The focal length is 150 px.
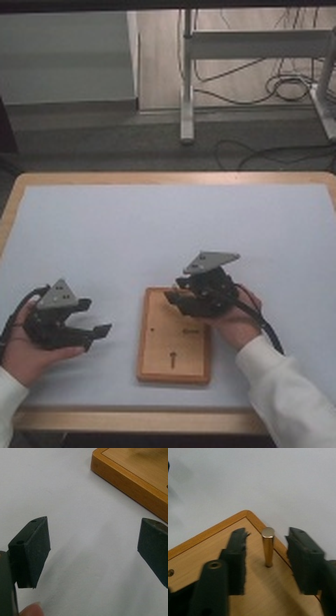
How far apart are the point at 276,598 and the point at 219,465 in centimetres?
20.5

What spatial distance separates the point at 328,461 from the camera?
22.0 cm

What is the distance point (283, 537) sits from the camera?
0.509 feet

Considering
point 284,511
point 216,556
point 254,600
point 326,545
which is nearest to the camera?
point 254,600

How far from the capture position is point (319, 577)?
0.231 feet

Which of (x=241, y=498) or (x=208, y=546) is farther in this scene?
(x=241, y=498)

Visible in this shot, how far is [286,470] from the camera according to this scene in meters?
0.215

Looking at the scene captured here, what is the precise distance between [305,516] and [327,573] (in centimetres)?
11.4

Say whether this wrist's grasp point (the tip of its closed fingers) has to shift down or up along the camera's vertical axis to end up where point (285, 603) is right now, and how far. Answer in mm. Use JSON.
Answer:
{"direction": "down", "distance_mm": 41}

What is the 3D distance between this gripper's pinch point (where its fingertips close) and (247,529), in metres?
0.030

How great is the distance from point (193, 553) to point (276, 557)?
6.8 cm

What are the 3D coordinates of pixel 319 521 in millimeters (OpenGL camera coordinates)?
(73, 12, -163)

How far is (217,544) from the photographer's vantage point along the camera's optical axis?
0.426 ft

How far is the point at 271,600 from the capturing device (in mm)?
102

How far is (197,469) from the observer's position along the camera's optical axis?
8.95 inches

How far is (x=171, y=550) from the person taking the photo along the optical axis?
0.425 ft

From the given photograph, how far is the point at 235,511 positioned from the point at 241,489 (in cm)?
3.7

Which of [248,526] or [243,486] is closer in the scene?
[248,526]

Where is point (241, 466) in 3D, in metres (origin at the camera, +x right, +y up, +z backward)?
(-0.016, 0.097, -0.226)

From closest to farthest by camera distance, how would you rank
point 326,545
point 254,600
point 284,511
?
point 254,600 < point 326,545 < point 284,511

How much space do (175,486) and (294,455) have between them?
18.0 cm

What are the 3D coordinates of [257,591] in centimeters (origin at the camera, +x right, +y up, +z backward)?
(0.4, -4.1, -10.6)

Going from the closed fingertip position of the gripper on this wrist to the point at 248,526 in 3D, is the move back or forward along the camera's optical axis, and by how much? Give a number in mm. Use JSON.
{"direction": "forward", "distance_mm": 27}

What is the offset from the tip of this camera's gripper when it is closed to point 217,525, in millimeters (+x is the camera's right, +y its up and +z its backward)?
(-43, 13, -30)

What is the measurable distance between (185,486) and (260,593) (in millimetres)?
176

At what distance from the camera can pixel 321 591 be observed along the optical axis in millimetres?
69

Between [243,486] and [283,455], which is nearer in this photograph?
[243,486]
